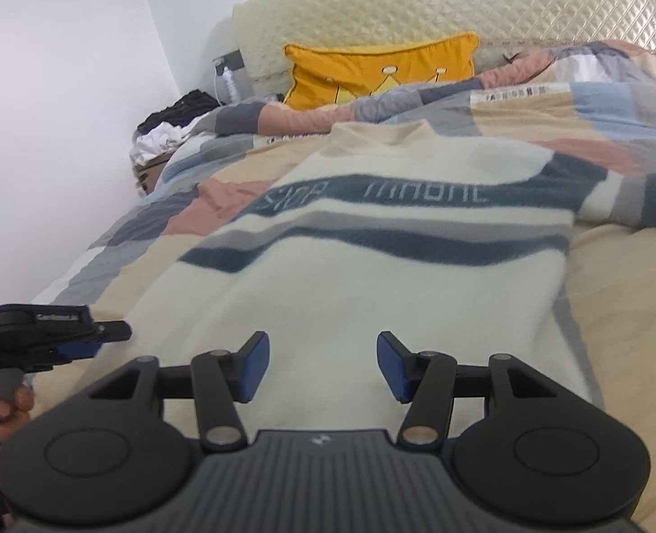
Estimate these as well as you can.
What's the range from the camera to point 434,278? 10.1 in
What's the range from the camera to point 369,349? 8.5 in
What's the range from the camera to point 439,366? 3.4 in
